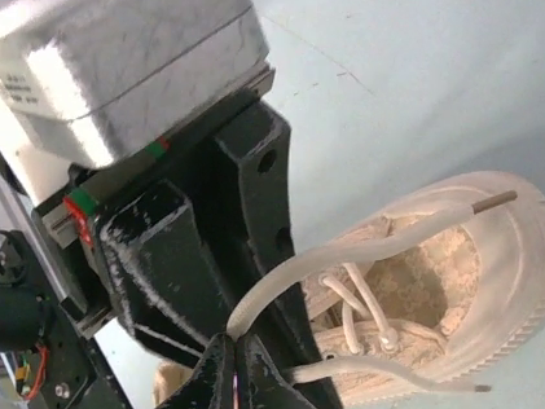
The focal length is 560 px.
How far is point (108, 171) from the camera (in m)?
0.14
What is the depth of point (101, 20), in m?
0.08
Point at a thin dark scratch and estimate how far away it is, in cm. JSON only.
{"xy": [280, 26], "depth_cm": 39.7}
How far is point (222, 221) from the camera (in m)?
0.17
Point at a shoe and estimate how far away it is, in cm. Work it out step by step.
Pixel: (452, 302)
Endpoints: (391, 206), (487, 364)
Span in the image = √((487 − 391)² + (364 − 206)²) = 185 px
Real span ≈ 9.3 cm
Distance = focal length × real span / span in the image = 560 × 9.3 / 185 = 28.2 cm
